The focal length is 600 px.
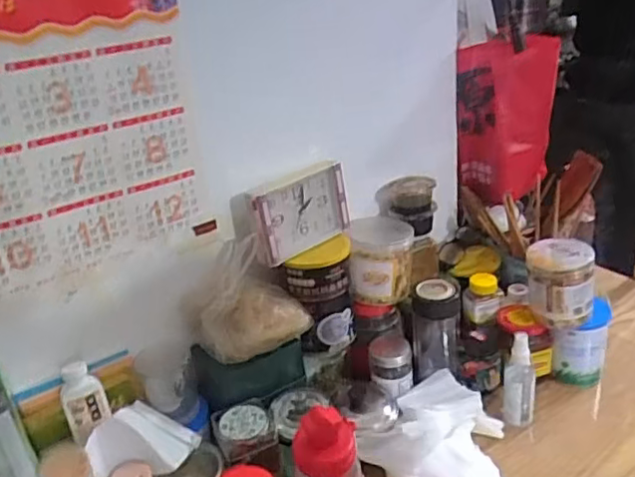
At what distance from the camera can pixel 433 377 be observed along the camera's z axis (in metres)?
0.867

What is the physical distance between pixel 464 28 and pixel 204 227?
0.585 metres

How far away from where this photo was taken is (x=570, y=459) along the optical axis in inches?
31.45

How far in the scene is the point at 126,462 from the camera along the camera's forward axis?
2.174 feet

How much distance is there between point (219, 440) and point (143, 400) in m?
0.109

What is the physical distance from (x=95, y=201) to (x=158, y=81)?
0.494 ft

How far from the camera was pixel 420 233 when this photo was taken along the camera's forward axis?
89.7cm

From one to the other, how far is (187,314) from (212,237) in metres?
0.108

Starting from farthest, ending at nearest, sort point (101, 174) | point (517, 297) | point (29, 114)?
1. point (517, 297)
2. point (101, 174)
3. point (29, 114)

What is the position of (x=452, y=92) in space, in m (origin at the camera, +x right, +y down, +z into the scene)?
(0.234, -0.255, 1.059)

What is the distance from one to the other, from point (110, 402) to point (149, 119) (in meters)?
0.342

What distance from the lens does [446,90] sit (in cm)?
106.2

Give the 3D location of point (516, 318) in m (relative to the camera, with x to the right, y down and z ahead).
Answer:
(0.291, 0.117, 0.893)

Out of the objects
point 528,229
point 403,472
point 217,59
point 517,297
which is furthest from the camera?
point 528,229

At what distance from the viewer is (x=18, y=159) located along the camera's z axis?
23.37 inches

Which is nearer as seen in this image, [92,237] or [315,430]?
[315,430]

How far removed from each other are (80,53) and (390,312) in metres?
0.536

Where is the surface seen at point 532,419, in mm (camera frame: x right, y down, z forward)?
(297, 250, 845)

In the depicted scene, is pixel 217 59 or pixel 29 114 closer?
pixel 29 114

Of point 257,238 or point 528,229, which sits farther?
point 528,229

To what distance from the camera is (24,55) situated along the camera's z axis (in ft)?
1.852

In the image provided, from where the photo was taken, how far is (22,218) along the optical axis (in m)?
0.615

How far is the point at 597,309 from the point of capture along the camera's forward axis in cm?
86.4
